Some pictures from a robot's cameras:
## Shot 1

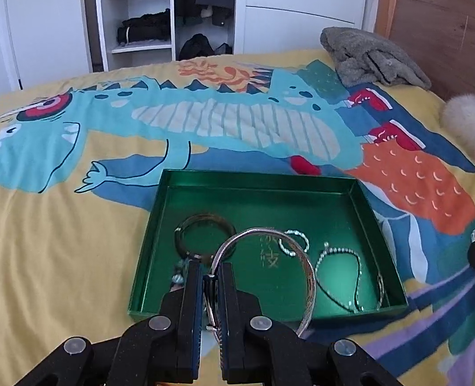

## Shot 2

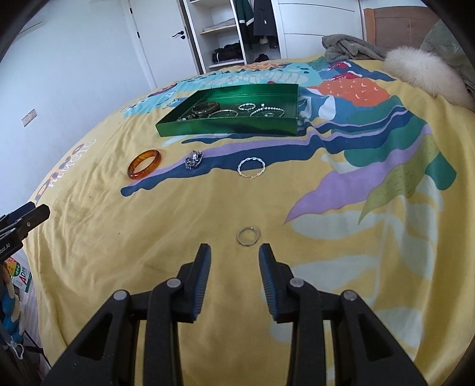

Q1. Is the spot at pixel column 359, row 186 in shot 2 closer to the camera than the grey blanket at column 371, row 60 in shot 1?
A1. yes

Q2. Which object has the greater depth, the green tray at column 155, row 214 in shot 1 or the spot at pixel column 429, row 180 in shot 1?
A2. the spot at pixel column 429, row 180 in shot 1

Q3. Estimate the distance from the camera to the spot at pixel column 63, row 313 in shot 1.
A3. 23.4 centimeters

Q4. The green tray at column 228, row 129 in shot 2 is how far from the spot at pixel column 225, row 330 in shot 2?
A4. 30.7 centimeters

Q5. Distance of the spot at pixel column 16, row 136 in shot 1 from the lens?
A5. 49.9 centimeters

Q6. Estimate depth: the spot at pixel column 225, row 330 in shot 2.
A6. 12.4 centimeters

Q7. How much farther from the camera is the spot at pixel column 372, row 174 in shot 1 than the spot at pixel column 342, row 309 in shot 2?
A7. 39.0 centimeters

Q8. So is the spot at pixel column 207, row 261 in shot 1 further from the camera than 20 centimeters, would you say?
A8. yes

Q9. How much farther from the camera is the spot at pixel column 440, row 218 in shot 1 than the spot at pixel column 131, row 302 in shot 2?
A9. 29.0 centimeters

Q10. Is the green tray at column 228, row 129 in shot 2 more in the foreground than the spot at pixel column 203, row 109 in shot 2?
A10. yes

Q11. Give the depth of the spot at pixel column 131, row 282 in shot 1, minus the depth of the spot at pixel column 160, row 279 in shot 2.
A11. 11.5 centimeters

